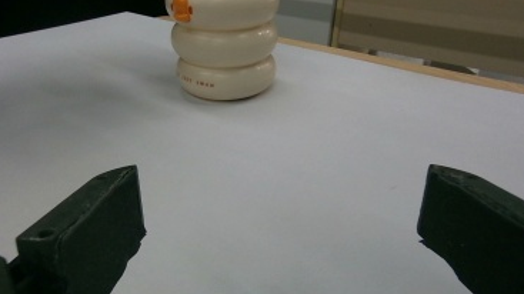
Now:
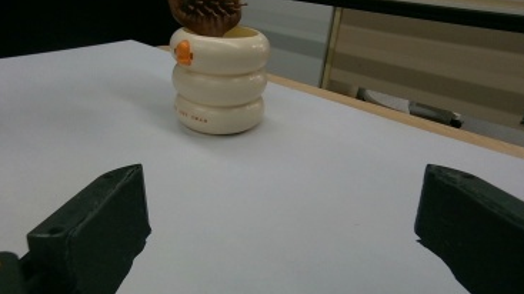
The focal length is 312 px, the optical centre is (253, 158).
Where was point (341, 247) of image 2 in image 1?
[377, 213]
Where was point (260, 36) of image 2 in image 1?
out of view
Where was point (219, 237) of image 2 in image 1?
[237, 210]
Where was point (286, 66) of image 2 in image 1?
[291, 32]
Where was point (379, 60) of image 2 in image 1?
[390, 18]
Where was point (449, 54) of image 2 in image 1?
[467, 5]
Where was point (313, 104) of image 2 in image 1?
[328, 63]
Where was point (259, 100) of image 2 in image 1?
[269, 59]
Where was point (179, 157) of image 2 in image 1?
[186, 127]
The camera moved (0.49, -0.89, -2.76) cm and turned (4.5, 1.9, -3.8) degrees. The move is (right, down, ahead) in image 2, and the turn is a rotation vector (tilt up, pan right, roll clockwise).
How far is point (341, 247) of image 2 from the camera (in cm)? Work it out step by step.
Match in image 1: (377, 213)
Lens distortion: small
With the camera's turn undone = (377, 213) rotated by (-4.5, -1.9, 3.8) degrees = (363, 246)
Disparity in x = 363 - 341 = 22 px
Pixels from centre = 363 - 253 = 110 px
Depth = (focal length × move right - pixels from centre × move ahead) / disparity = (312 × 0.49 - 110 × (-2.76)) / 22 = (152.88 - (-303.6)) / 22 = 456.48 / 22 = 20.7 cm
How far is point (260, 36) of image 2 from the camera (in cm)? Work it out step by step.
Match in image 1: out of view, so can't triangulate
Depth ≈ 30.8 cm
